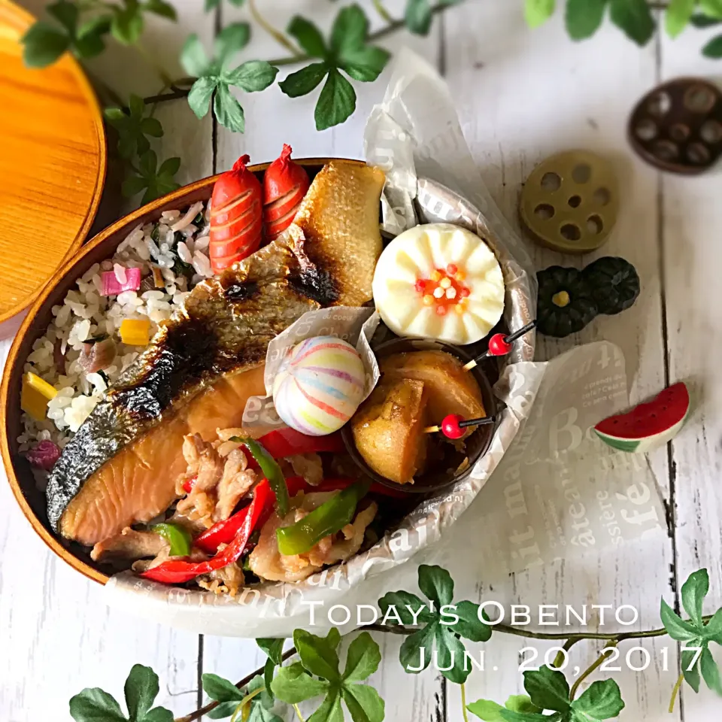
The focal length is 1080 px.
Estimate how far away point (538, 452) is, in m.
0.343
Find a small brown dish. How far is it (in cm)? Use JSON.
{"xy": [451, 457], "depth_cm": 33.1}
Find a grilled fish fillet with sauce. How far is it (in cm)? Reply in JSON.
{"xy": [212, 359], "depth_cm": 32.5}
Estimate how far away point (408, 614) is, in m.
0.331
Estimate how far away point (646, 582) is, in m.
0.350
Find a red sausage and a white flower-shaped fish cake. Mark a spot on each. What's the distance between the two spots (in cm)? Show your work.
Red sausage: pixel (235, 216), depth ≈ 32.9 cm
White flower-shaped fish cake: pixel (439, 285), depth ≈ 31.8 cm
Gap across the image ≈ 6.5 cm
Depth gap = 32.9 − 31.8 = 1.1 cm
Distance = √(gap across the image² + depth gap²) = √(6.5² + 1.1²) = 6.6 cm
